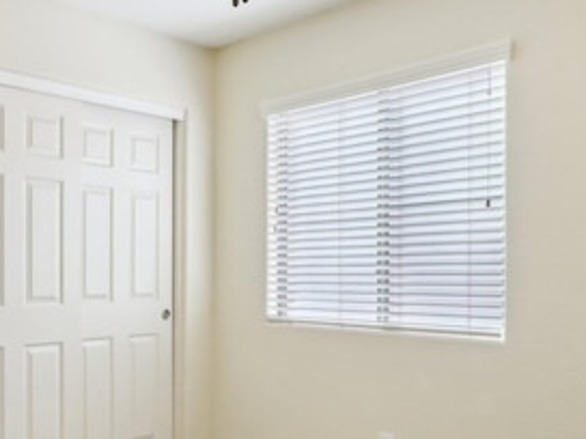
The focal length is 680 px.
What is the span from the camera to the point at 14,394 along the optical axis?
9.81ft

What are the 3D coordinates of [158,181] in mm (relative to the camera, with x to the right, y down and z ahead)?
(-757, -211, 3779)

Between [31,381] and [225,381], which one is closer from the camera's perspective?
[31,381]

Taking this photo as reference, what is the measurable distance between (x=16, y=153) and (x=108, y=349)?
113 cm

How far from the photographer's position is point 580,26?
2.86m

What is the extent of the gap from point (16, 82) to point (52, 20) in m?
0.38

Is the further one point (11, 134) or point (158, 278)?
point (158, 278)

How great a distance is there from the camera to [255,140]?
151 inches

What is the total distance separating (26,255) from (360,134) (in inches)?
66.6

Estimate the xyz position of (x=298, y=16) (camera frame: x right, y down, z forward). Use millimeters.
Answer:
(3, -1019, 3599)

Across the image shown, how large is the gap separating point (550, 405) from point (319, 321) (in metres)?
1.10

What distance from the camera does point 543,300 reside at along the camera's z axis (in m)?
2.86

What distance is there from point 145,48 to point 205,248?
1.16m

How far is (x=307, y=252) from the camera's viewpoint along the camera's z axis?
141 inches

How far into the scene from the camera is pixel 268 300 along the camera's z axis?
12.2ft

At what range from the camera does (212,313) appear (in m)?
3.94

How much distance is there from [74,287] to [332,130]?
1.50m

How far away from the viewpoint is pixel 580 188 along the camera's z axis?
9.28 ft

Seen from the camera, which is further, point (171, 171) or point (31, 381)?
point (171, 171)

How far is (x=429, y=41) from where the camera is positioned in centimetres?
322

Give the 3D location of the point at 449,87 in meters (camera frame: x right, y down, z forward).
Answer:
(0.63, -0.56, 3.16)
